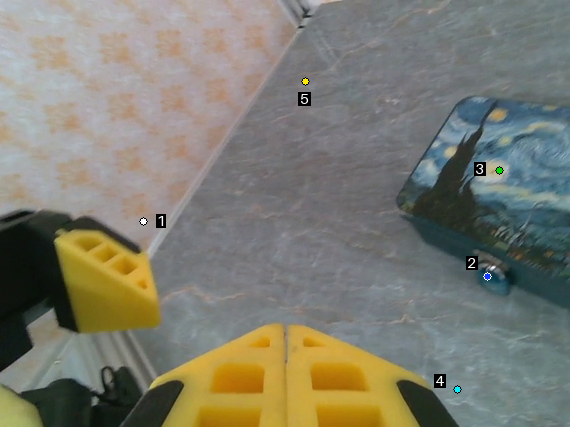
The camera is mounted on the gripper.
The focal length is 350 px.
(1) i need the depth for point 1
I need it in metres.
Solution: 0.702 meters
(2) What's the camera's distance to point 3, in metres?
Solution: 0.269 meters
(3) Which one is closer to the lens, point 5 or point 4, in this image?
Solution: point 4
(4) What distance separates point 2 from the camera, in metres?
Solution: 0.285 meters
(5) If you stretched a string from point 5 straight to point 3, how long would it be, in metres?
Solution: 0.409 meters
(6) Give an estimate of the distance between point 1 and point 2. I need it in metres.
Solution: 0.619 meters
